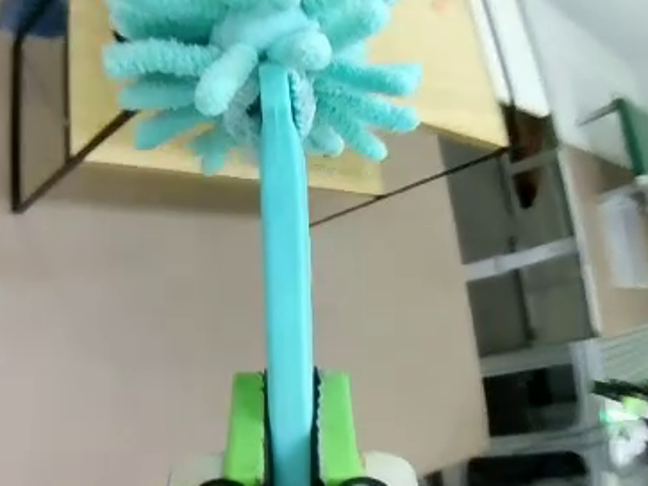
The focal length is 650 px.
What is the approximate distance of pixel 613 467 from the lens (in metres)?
1.867

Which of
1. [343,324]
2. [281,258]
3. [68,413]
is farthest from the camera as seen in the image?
[343,324]

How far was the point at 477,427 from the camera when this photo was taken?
1.100m

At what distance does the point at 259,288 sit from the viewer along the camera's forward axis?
83.0 centimetres

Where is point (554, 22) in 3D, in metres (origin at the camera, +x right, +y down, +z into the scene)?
(0.859, -0.795, 2.183)

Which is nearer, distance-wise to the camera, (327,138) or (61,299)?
(327,138)

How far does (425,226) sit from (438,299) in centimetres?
12.9

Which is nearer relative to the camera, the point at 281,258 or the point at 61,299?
the point at 281,258

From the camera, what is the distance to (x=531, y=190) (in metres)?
3.563

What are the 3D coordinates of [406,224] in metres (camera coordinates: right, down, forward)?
(0.139, -0.031, 1.087)

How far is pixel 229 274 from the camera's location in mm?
803

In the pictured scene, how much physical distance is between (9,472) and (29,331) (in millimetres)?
146

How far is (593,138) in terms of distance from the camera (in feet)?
7.111

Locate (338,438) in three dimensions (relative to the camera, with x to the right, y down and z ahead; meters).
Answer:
(0.003, 0.037, 0.121)

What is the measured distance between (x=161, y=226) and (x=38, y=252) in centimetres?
16.2

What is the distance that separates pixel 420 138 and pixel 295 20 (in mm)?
1074

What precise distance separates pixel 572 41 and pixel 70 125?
7.205ft

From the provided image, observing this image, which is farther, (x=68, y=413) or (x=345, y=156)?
(x=345, y=156)

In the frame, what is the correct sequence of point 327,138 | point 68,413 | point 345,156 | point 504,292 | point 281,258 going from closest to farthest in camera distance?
1. point 281,258
2. point 327,138
3. point 68,413
4. point 345,156
5. point 504,292

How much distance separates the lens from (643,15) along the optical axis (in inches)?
111.72

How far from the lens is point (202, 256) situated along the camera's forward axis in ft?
2.569

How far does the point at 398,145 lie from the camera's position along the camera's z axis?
1.125 metres

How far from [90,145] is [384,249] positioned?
60.3 centimetres
